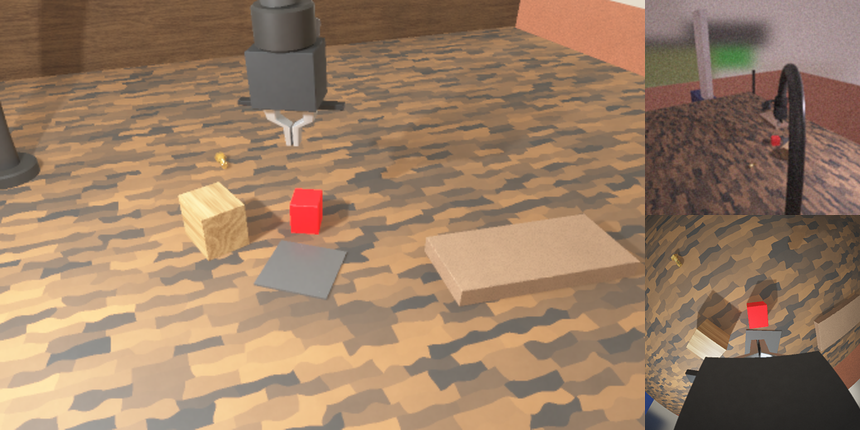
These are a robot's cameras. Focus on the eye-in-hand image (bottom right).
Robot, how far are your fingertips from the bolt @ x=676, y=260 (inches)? 9.6 inches
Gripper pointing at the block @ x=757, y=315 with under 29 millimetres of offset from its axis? Yes
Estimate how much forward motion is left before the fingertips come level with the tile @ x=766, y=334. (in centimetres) 11.9 centimetres
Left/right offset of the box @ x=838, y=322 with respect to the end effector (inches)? Right by 9.6 inches
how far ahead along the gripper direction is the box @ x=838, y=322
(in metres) 0.104 metres
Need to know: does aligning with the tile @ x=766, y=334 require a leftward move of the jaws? No
